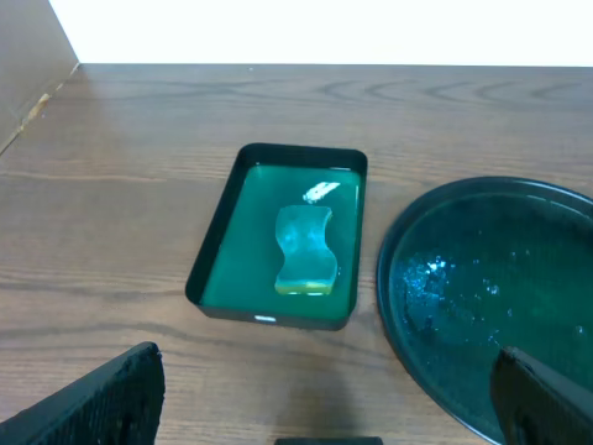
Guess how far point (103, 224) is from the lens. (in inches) 23 in
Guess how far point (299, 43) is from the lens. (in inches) 31 in
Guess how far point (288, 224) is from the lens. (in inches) 20 in
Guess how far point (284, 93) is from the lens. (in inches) 30 in
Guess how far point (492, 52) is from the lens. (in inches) 30 in
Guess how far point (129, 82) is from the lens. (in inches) 32 in
